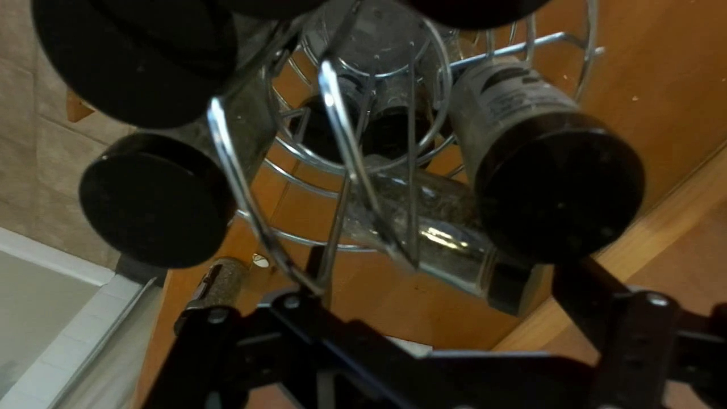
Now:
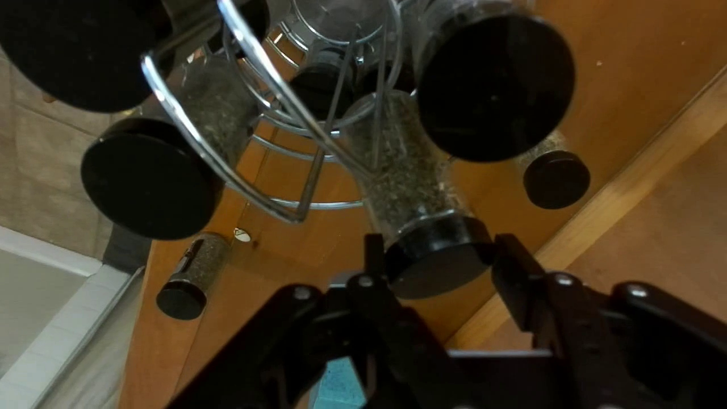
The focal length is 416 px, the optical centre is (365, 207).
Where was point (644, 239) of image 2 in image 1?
[681, 280]
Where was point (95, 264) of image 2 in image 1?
[108, 274]
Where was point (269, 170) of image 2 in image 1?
[291, 197]
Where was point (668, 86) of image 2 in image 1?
[707, 121]
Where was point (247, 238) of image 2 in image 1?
[266, 264]
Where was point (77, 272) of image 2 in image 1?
[90, 281]
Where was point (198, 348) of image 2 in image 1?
hidden
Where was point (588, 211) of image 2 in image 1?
[618, 246]
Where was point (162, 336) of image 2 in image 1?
hidden
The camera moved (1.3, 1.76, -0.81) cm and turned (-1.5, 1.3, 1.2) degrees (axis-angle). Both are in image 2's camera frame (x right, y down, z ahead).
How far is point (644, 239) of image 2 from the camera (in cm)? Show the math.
Same point in image 1: (681, 280)
Lens distortion: small
Corrected for the turn = (681, 280) rotated by (1.5, -1.3, -1.2) degrees = (666, 261)
Parallax in x = 666 - 644 = 22 px
Pixels from centre = 666 - 365 = 301 px
Depth = (focal length * move right - pixels from centre * move ahead) / parallax = (416 * 1.3 - 301 * (-0.81)) / 22 = (540.8 - (-243.81)) / 22 = 784.61 / 22 = 35.7 cm
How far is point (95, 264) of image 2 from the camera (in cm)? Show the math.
Same point in image 1: (108, 274)
Lens distortion: small
Corrected for the turn = (108, 274) rotated by (1.5, -1.3, -1.2) degrees = (97, 269)
Parallax in y = 269 - 264 = 5 px, too small to triangulate
Depth: about 171.7 cm
